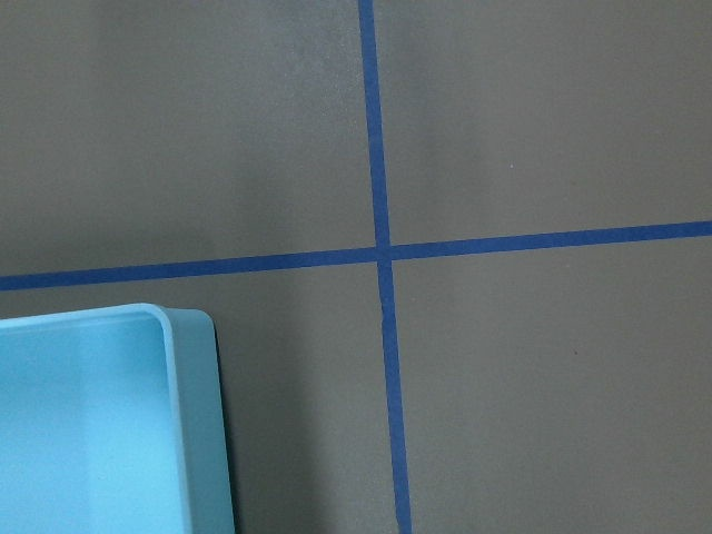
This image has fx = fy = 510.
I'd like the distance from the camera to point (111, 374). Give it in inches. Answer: 14.0 inches
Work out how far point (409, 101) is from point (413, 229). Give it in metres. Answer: 0.091 metres
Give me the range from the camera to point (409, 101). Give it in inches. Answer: 14.3 inches
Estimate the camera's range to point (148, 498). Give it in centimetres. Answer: 35.4 centimetres
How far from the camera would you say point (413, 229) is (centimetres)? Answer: 36.2 centimetres
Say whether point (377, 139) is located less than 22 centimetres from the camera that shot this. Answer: no
